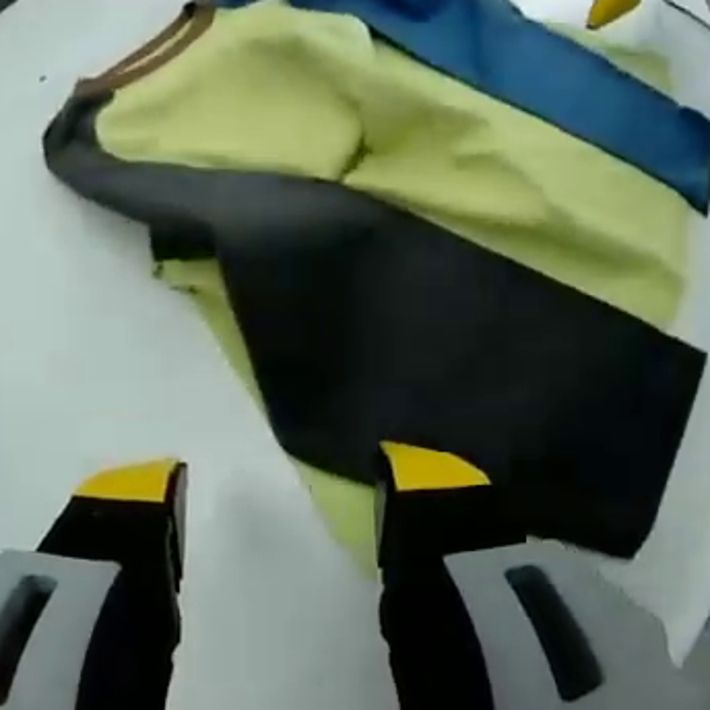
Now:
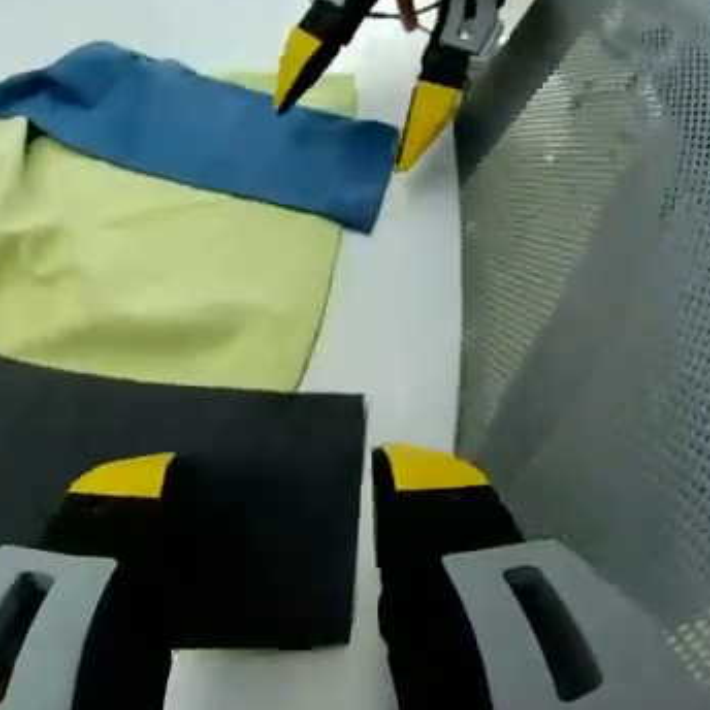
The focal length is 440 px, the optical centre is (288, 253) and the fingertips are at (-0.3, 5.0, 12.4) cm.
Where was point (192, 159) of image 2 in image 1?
[557, 104]
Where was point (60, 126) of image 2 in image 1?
[398, 32]
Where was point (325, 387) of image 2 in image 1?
[690, 340]
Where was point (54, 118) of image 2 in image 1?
[387, 22]
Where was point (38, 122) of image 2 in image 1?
[371, 22]
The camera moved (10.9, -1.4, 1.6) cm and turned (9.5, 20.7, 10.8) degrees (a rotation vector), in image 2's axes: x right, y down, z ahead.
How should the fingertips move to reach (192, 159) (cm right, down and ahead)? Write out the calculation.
In image 1: (557, 104)
Lens distortion: too large to triangulate
Depth: about 24.2 cm
Right of the camera: about -5.4 cm
Down from the camera: about -5.3 cm
From the fingertips = (right, down, depth) - fingertips = (-5.4, -5.3, 24.2) - (-0.3, 5.0, 12.4) = (-5.1, -10.3, 11.8) cm
Would closing now pinch that exact spot? no
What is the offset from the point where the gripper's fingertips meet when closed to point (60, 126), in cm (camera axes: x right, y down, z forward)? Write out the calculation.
In image 1: (398, 32)
Lens distortion: too large to triangulate
Depth: about 26.8 cm
Right of the camera: about -15.8 cm
Down from the camera: about -8.8 cm
From the fingertips = (right, down, depth) - fingertips = (-15.8, -8.8, 26.8) - (-0.3, 5.0, 12.4) = (-15.5, -13.8, 14.4) cm
Would closing now pinch that exact spot? no
